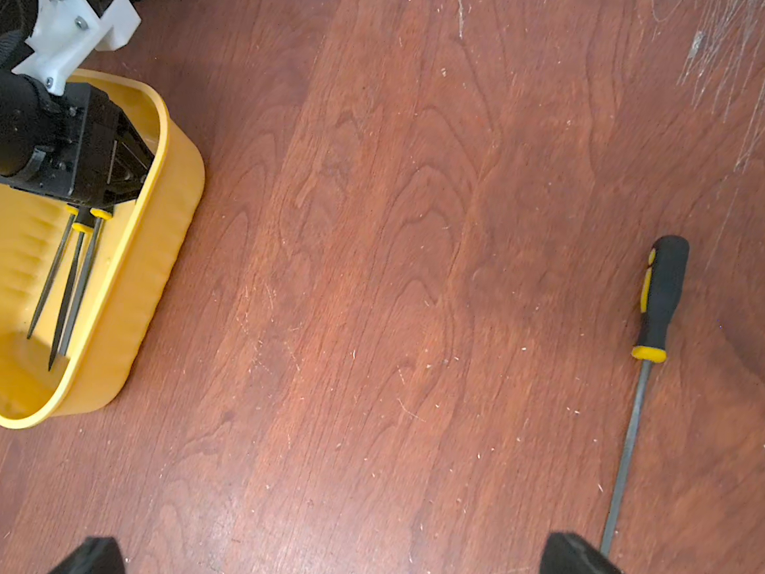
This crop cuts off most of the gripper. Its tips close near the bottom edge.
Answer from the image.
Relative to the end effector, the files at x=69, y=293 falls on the left.
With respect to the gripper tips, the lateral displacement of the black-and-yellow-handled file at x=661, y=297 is sixteen centimetres to the right.
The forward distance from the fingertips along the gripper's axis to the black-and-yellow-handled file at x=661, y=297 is fourteen centimetres.
